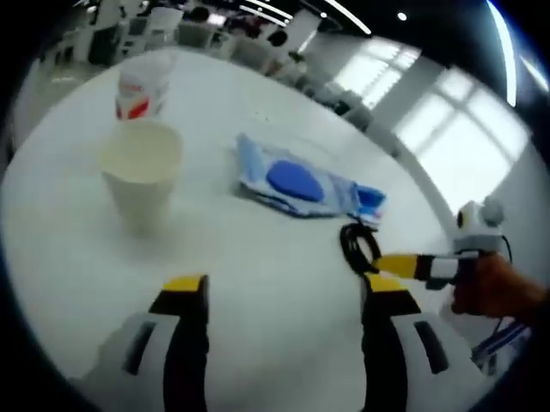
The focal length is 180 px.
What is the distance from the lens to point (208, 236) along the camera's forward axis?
17.3cm

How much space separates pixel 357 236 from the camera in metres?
0.305

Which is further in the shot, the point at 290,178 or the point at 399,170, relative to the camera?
the point at 399,170

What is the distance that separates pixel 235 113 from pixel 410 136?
2701mm

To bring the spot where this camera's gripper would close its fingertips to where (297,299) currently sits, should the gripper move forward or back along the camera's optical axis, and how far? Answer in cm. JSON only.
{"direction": "forward", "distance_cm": 5.8}

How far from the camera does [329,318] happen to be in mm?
183

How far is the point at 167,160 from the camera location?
0.104 meters

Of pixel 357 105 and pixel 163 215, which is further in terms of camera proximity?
pixel 357 105

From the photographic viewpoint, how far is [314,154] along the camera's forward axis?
0.432 meters

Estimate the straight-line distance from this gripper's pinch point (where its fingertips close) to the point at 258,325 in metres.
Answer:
0.071

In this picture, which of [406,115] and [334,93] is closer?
[406,115]

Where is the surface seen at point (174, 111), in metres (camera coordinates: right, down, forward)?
(-0.194, -0.163, 0.256)

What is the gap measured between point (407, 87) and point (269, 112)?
10.052 ft

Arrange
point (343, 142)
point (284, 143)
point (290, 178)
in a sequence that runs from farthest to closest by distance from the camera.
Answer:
1. point (343, 142)
2. point (284, 143)
3. point (290, 178)

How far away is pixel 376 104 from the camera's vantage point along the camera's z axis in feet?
8.475

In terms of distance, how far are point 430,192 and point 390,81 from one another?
6.915 ft

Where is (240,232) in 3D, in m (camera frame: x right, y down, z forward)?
(-0.047, 0.033, 0.198)

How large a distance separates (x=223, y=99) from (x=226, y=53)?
5.964 feet

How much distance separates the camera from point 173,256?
0.141 m

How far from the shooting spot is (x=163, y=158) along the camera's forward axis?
10.3cm

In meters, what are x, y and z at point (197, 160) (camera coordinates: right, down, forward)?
(-0.115, -0.057, 0.224)

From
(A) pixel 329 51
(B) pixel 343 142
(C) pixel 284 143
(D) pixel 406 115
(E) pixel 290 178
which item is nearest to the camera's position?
(E) pixel 290 178

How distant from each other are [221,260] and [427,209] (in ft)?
4.889

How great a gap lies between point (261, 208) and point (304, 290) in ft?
0.382

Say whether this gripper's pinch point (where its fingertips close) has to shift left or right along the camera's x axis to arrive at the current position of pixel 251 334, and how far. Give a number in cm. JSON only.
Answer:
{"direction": "left", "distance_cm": 2.6}

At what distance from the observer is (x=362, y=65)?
2.855 metres

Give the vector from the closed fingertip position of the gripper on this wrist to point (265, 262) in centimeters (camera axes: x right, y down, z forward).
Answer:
(-1.5, 1.5, 6.7)
